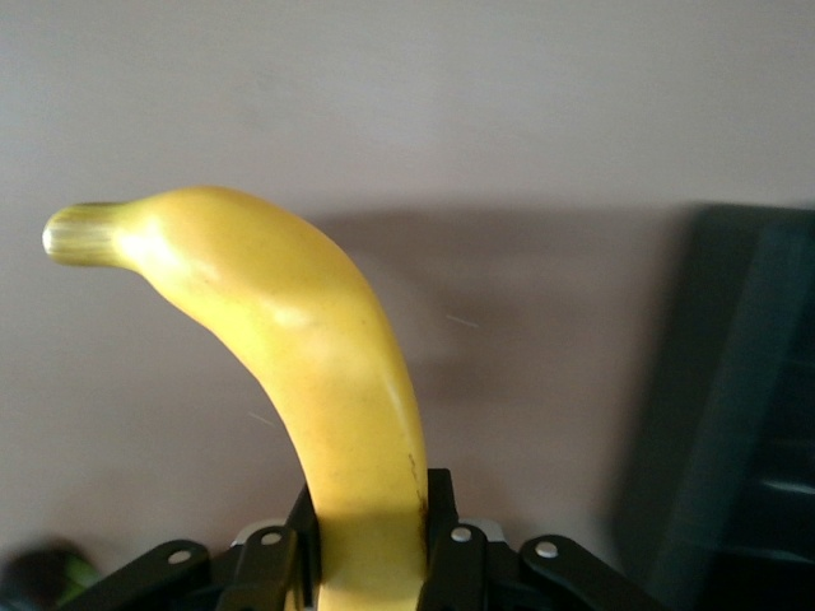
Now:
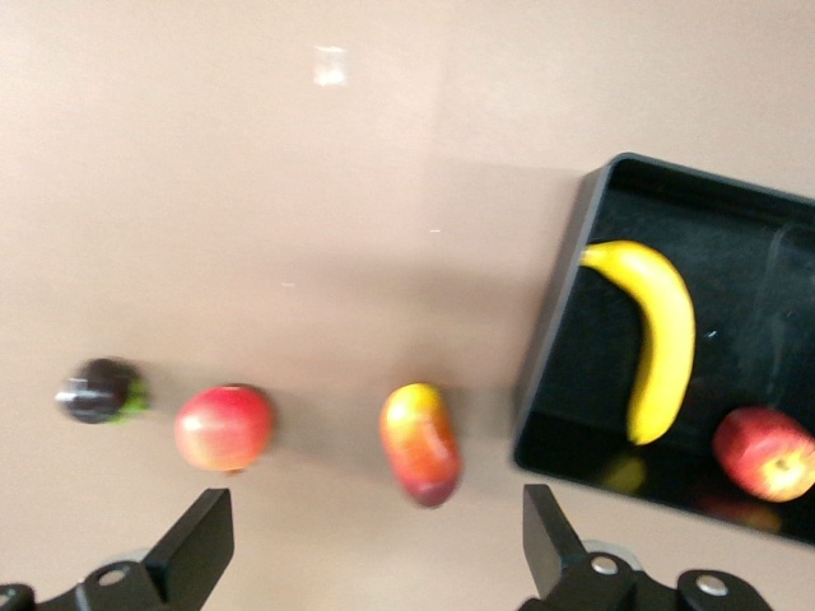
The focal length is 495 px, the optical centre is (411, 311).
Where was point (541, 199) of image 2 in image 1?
[630, 258]
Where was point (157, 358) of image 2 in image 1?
[112, 532]
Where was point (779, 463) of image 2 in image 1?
out of view
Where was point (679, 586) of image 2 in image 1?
on the gripper
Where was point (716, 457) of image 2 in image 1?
out of view
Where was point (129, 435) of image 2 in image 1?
out of view
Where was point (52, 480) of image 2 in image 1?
out of view
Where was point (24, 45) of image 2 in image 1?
out of view
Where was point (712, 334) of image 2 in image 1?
out of view
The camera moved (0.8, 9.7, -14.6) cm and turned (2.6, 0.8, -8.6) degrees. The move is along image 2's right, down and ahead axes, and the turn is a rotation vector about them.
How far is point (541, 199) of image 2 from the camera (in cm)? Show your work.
Same point in image 1: (630, 258)
Lens distortion: small
Corrected for the turn = (630, 258) rotated by (-2.6, -0.8, 8.6) degrees = (625, 313)
Disparity in y = 313 - 199 = 114 px
Pixels from centre = 313 - 311 = 2 px
Depth = (focal length * move down - pixels from centre * move ahead) / disparity = (495 * 9.7 - 2 * (-14.6)) / 114 = (4801.5 - (-29.2)) / 114 = 4830.7 / 114 = 42.4 cm
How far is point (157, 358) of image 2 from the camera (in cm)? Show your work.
Same point in image 1: (112, 532)
Lens distortion: small
Corrected for the turn = (112, 532) rotated by (-2.6, -0.8, 8.6) degrees = (64, 512)
Disparity in y = 512 - 358 = 154 px
Pixels from centre = 512 - 311 = 201 px
Depth = (focal length * move down - pixels from centre * move ahead) / disparity = (495 * 9.7 - 201 * (-14.6)) / 154 = (4801.5 - (-2934.6)) / 154 = 7736.1 / 154 = 50.2 cm
